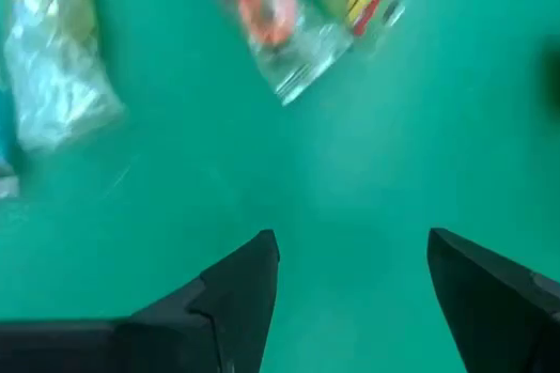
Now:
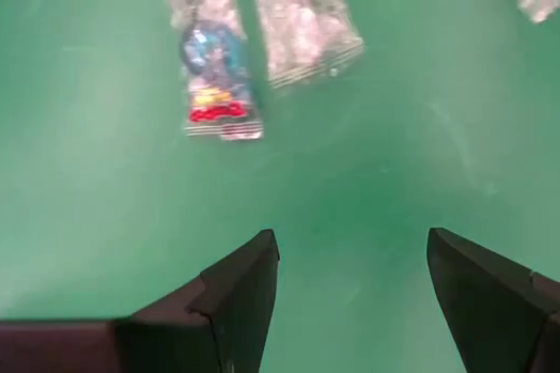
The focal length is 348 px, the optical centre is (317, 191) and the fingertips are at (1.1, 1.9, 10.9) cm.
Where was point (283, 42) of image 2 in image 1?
[38, 99]
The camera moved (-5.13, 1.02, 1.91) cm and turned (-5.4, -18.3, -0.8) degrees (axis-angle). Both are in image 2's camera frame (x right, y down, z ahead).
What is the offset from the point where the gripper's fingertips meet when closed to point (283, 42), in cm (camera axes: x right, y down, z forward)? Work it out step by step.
Match in image 1: (38, 99)
Lens distortion: small
Without the rotation = (38, 99) rotated by (5.4, 18.3, 0.8) degrees = (184, 79)
Disparity in x = 184 − 283 = -99 px
Pixels from centre = 184 − 317 = -133 px
Depth = (focal length × move right − pixels from centre × move ahead) ÷ disparity = (348 × (-5.13) − (-133) × 1.91) ÷ (-99) = (-1785.24 − (-254.03)) ÷ (-99) = -1531.21 ÷ (-99) = 15.5 cm
Right of the camera = (x − centre x) × depth ÷ focal length = (283 − 317) × 15.5 ÷ 348 = -1.5 cm
Down from the camera = (y − centre y) × depth ÷ focal length = (42 − 191) × 15.5 ÷ 348 = -6.6 cm
Offset = (right, down, depth) − fingertips = (-1.5, -6.6, 15.5) − (1.1, 1.9, 10.9) = (-2.6, -8.5, 4.6) cm
Would the fingertips close on that exact spot? no
